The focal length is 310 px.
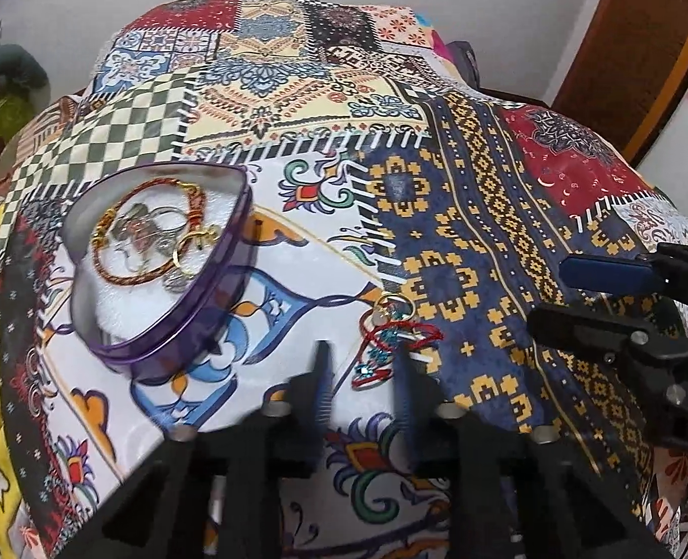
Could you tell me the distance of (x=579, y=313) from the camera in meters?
0.089

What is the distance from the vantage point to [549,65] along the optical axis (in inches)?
51.58

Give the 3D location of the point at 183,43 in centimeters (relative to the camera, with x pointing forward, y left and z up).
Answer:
(37.0, 29.3, 41.0)

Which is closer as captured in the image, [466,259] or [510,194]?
[466,259]

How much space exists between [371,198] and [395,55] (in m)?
0.494

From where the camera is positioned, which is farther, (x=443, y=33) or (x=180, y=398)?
(x=443, y=33)

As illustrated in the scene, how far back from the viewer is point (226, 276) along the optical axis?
116mm

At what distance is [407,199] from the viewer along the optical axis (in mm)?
181

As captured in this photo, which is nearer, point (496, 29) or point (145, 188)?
point (145, 188)

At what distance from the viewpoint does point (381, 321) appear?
134 mm

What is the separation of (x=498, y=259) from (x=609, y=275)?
6.7cm

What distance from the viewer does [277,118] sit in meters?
0.180

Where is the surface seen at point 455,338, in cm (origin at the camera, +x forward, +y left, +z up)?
(13.2, -5.0, -2.7)

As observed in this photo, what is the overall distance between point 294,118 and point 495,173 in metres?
0.150

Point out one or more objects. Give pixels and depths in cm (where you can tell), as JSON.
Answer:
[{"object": "gold ring", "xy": [374, 315]}, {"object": "wooden door", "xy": [641, 50]}, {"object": "purple heart-shaped tin", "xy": [162, 262], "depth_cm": 11.1}, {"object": "patchwork bedspread", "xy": [490, 232], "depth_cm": 17.6}]

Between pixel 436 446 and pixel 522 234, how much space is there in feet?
0.543

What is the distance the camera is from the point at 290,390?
0.092m

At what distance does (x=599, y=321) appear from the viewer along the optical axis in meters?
0.080
